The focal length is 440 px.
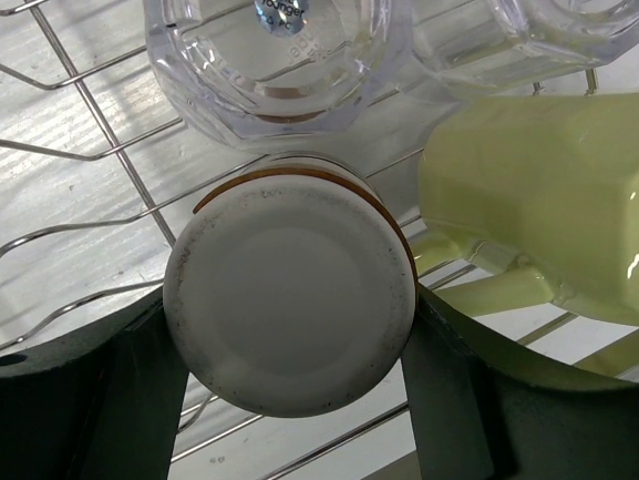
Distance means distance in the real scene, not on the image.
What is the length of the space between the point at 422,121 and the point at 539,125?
0.097 metres

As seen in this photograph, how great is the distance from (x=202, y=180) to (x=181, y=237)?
11.4cm

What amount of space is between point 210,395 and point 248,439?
0.041 meters

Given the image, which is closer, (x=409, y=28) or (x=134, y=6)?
(x=409, y=28)

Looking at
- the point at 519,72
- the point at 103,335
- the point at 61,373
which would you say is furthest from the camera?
the point at 519,72

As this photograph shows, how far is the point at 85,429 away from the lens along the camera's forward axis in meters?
0.074

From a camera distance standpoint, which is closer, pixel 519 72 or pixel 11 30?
pixel 519 72

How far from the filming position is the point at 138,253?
0.728 feet

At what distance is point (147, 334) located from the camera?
10.0 cm

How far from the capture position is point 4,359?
7.7cm

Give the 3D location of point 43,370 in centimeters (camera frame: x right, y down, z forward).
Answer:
(-4.3, 2.0, 6.6)

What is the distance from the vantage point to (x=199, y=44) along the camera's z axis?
9.9 cm

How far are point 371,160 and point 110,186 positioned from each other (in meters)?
0.133

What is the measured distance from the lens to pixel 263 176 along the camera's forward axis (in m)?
0.108

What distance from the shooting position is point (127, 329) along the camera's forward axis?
0.305 feet

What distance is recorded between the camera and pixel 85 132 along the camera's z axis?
0.659 feet

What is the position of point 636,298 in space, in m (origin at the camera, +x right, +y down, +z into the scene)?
(0.085, 0.016, 0.116)
